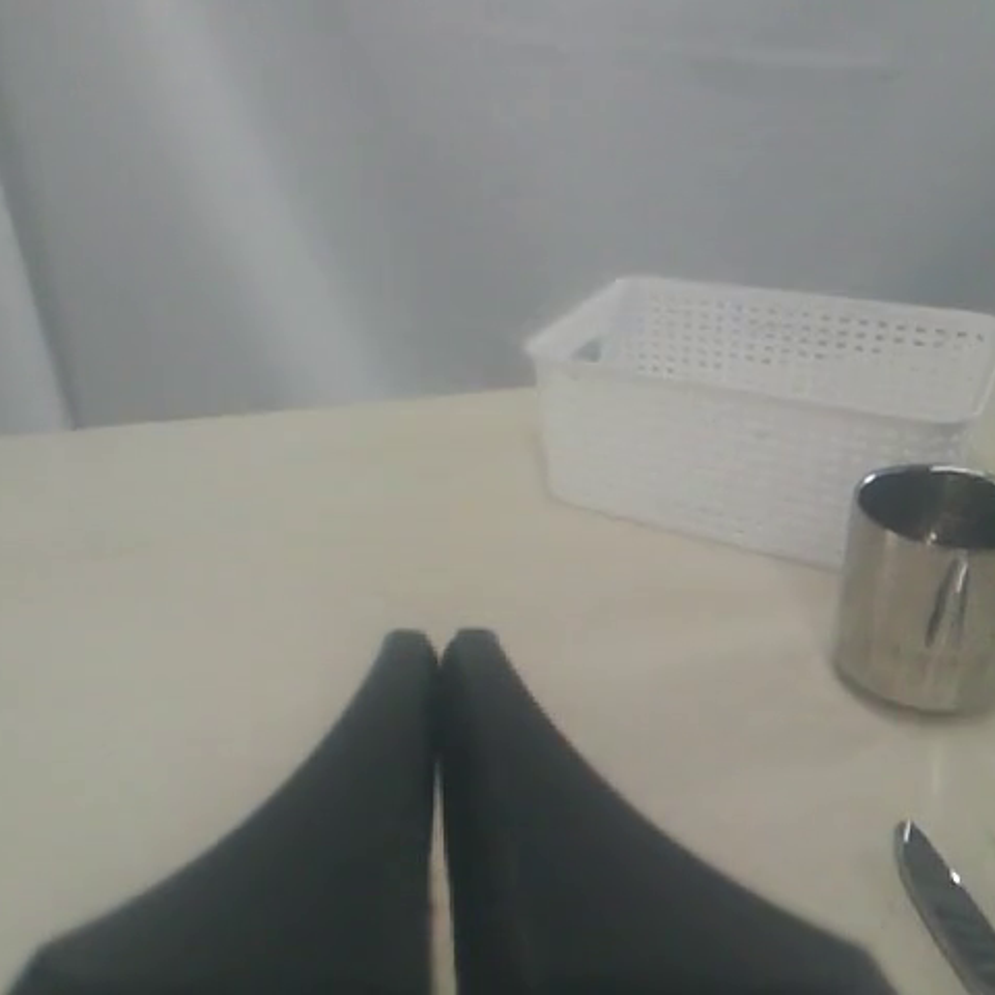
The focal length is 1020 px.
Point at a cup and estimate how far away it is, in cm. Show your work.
Location: (958, 575)
Opposite edges: (918, 709), (958, 468)
Apparent span = sqrt((958 - 918)^2 + (709 - 468)^2) = 244 px
Real span ≈ 9.6 cm
Distance = focal length * real span / apparent span = 1020 * 9.6 / 244 = 40.1 cm
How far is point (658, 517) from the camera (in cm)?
54.2
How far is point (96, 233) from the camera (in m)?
0.861
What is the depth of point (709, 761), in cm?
39.1
